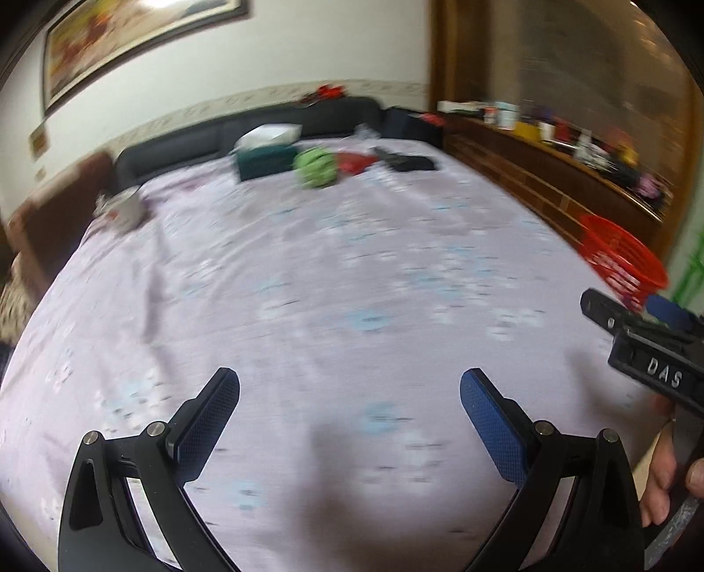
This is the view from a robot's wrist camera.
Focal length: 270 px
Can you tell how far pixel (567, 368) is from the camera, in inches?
The camera is 6.7 in from pixel (567, 368).
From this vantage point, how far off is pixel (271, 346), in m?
I'd say 0.201 m.
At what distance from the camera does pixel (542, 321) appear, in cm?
I'd say 21.1 cm.
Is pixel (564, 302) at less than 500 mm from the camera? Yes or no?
Yes.
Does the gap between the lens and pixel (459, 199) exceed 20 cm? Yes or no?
Yes.
